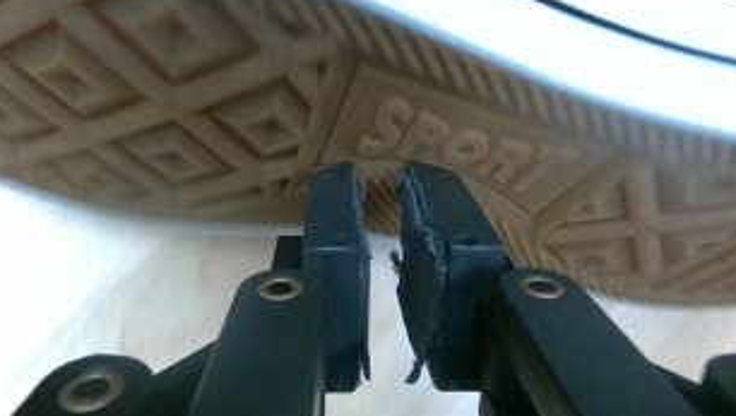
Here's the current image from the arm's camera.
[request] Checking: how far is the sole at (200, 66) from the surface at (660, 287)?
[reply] Close to 5 in.
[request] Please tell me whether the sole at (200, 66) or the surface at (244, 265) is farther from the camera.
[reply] The farther one is the surface at (244, 265).
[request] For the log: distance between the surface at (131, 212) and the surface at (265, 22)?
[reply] 3 in or so.
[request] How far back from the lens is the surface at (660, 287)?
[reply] Looks like 6 in.
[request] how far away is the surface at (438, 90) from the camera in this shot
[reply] It's 4 in away.
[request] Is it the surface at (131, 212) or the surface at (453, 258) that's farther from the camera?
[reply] The surface at (131, 212) is farther.
